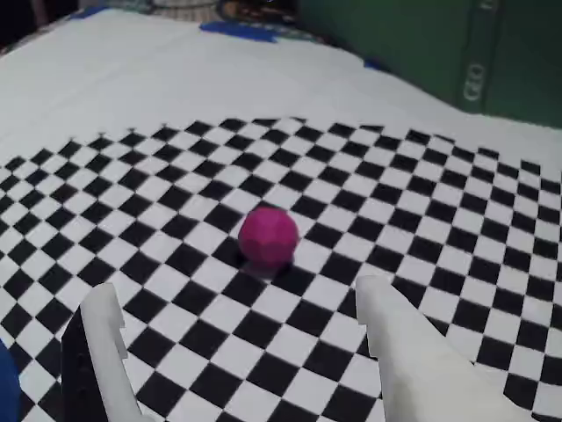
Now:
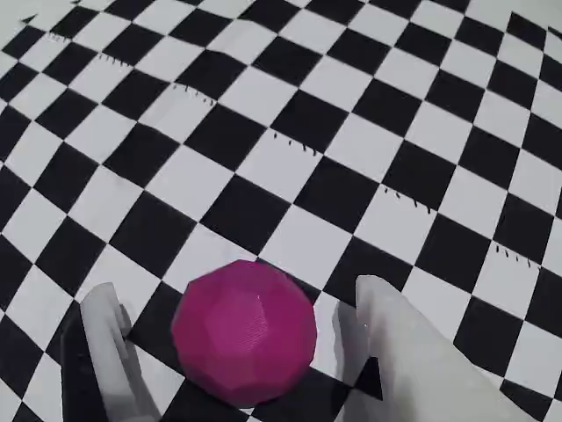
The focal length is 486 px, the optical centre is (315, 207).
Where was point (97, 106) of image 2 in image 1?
[189, 172]
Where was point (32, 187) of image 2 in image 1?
[155, 202]
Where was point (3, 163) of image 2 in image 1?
[134, 192]
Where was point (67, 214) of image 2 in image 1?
[177, 212]
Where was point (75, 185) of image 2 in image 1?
[181, 201]
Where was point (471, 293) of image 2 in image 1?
[374, 242]
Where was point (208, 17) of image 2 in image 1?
[243, 138]
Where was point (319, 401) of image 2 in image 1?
[301, 278]
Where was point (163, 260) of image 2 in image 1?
[229, 228]
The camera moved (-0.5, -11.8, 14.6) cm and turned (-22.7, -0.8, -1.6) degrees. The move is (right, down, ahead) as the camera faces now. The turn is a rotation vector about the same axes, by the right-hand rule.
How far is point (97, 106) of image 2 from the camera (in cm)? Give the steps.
Match in image 1: (189, 172)
Lens distortion: too large to triangulate
Depth ≈ 15.3 cm
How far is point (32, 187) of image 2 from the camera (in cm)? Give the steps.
Match in image 1: (155, 202)
Lens distortion: too large to triangulate
Depth ≈ 13.7 cm
